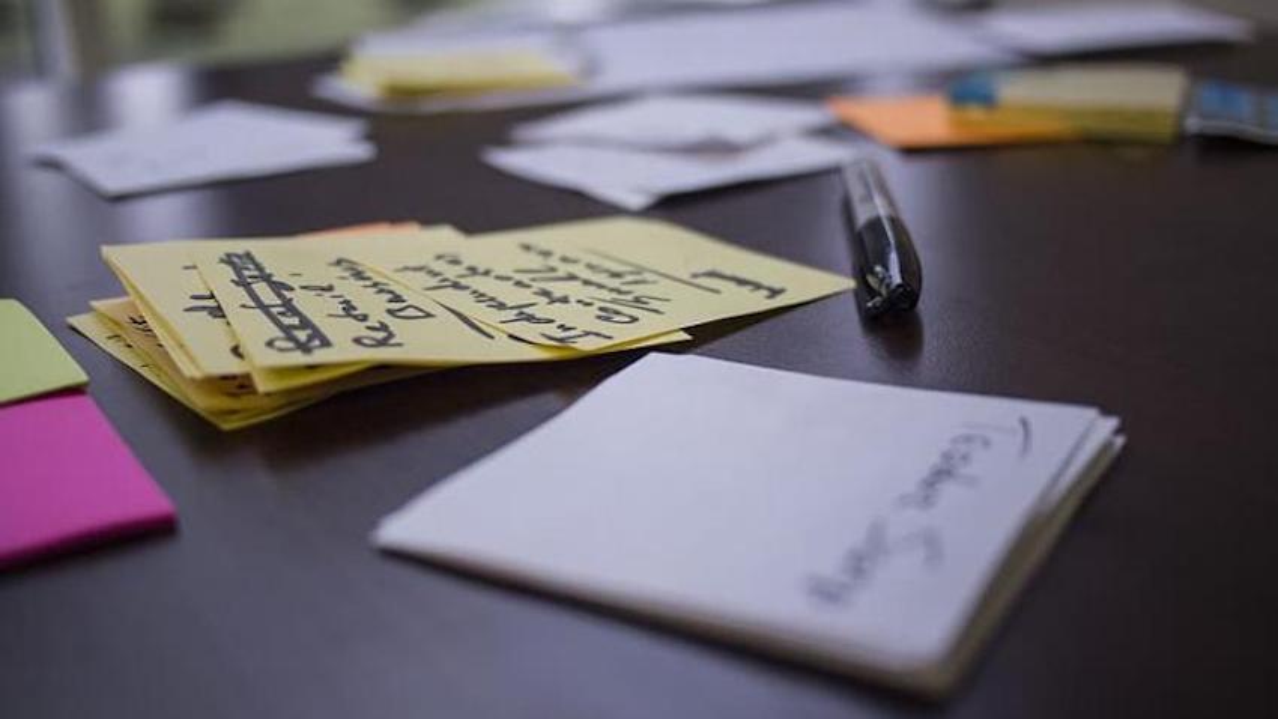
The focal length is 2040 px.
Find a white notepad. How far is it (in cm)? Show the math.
Position in the image: (779, 510)
Opposite edges: (388, 516), (1068, 510)
Apparent span = sqrt((1068 - 388)**2 + (516 - 510)**2) = 680 px
Real span ~ 10.7 cm
Depth = focal length * real span / apparent span = 2040 * 10.7 / 680 = 32.1 cm
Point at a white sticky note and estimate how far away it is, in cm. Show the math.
Position in the image: (663, 167)
Opposite edges: (486, 161), (856, 152)
Apparent span = sqrt((856 - 486)**2 + (161 - 152)**2) = 370 px
Real span ~ 9.8 cm
Depth = focal length * real span / apparent span = 2040 * 9.8 / 370 = 54.0 cm
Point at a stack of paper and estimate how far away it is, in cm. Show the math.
Position in the image: (412, 303)
Opposite edges: (81, 333), (845, 279)
Apparent span = sqrt((845 - 81)**2 + (333 - 279)**2) = 766 px
Real span ~ 15.0 cm
Depth = focal length * real span / apparent span = 2040 * 15.0 / 766 = 39.9 cm
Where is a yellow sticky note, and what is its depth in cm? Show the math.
Position in the image: (599, 280)
Opposite edges: (364, 257), (851, 285)
Apparent span = sqrt((851 - 364)**2 + (285 - 257)**2) = 488 px
Real span ~ 10.1 cm
Depth = focal length * real span / apparent span = 2040 * 10.1 / 488 = 42.2 cm
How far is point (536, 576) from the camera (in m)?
0.311
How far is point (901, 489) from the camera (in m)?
0.324
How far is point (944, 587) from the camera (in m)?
0.300
